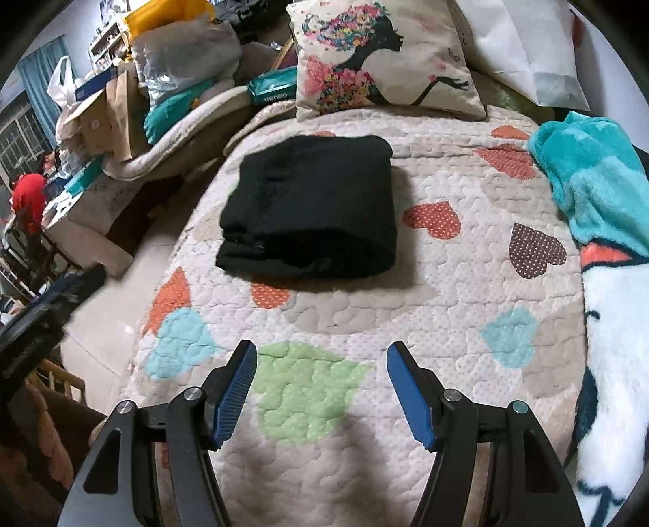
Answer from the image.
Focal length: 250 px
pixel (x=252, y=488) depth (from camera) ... 0.130 metres
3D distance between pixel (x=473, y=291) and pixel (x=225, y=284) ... 0.236 metres
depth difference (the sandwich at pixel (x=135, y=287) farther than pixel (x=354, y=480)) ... not in frame
